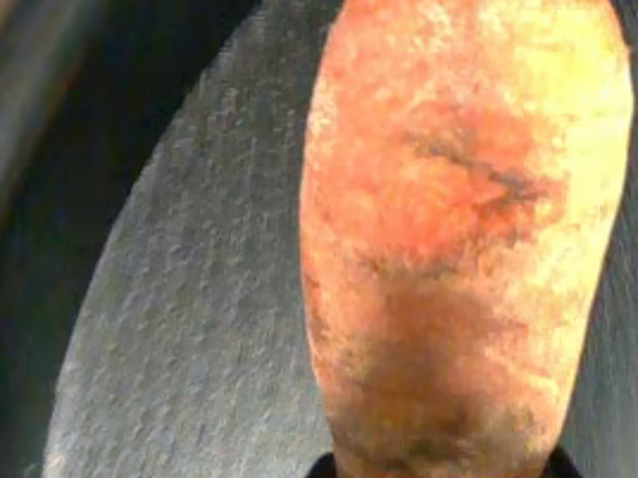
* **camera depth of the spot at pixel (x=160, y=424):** 131 millimeters.
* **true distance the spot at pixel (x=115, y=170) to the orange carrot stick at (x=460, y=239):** 63 millimeters.
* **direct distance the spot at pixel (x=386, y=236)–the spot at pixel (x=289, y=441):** 62 millimeters.
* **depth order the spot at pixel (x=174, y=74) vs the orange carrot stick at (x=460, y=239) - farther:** The spot at pixel (x=174, y=74).
